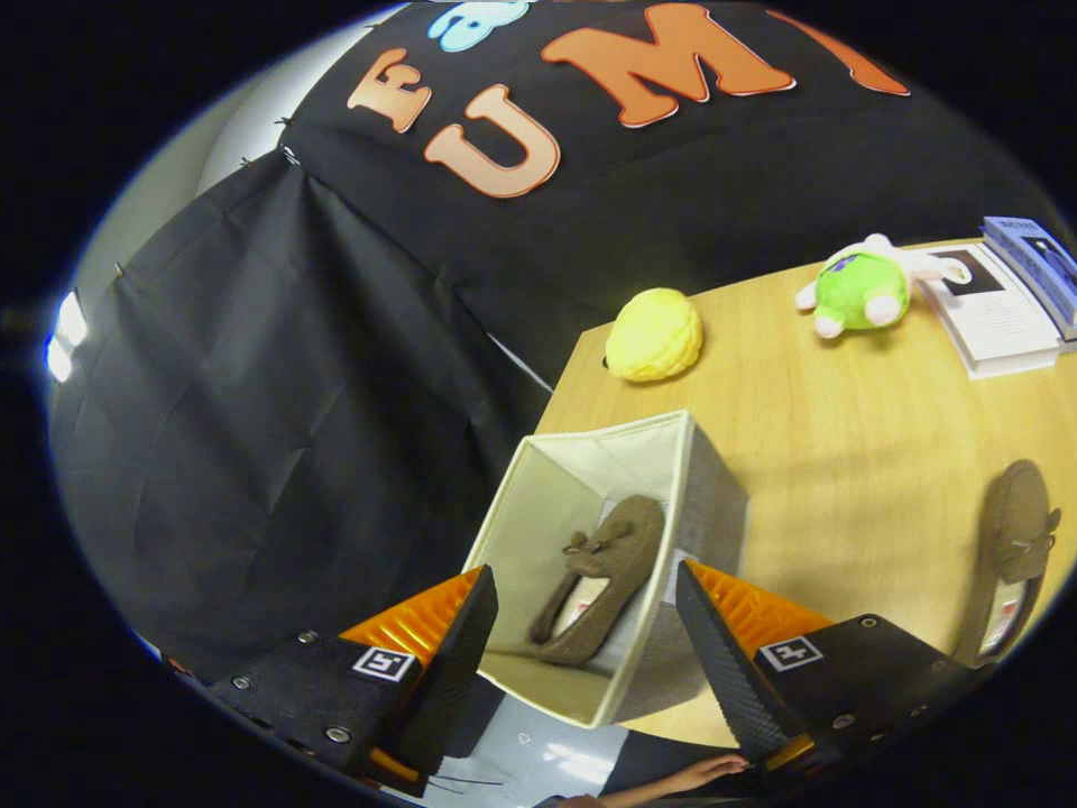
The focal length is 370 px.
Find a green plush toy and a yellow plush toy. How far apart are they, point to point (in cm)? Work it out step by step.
Green plush toy: pixel (857, 293), depth ≈ 30.4 cm
Yellow plush toy: pixel (653, 343), depth ≈ 50.3 cm
Offset in the image plane ≈ 21.3 cm
Depth offset = 50.3 - 30.4 = 19.9 cm
Distance = sqrt(offset in the image plane^2 + depth offset^2) = sqrt(21.3^2 + 19.9^2) = 29.1 cm
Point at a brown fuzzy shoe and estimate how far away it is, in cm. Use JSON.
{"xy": [613, 557], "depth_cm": 34.8}
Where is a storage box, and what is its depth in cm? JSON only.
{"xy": [578, 469], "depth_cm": 38.9}
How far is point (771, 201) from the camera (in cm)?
49.1
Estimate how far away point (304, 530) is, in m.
0.705
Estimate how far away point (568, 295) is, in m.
0.888
